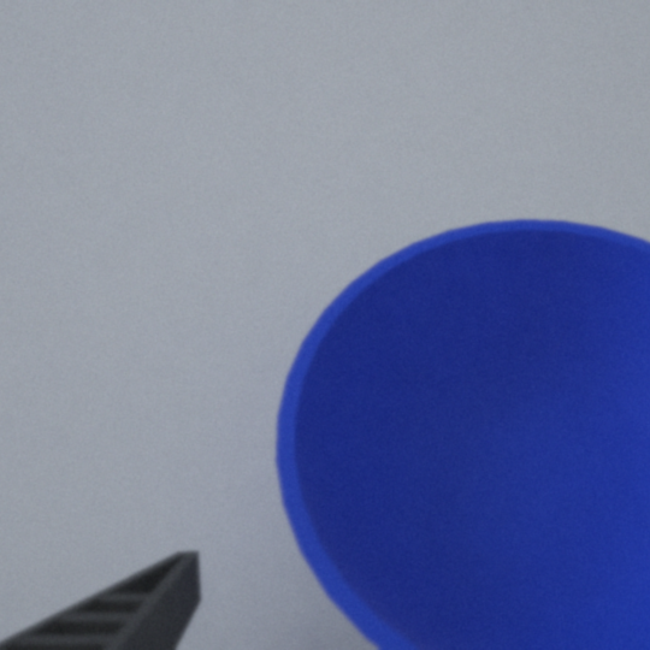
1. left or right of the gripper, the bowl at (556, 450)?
right
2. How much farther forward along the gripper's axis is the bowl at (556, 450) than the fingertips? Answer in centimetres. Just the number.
2.5
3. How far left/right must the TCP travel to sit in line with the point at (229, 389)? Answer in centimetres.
5.4 left
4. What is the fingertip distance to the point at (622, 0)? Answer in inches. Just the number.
8.3
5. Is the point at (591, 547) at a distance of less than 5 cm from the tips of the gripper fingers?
yes
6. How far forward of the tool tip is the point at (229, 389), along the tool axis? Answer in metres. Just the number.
0.041
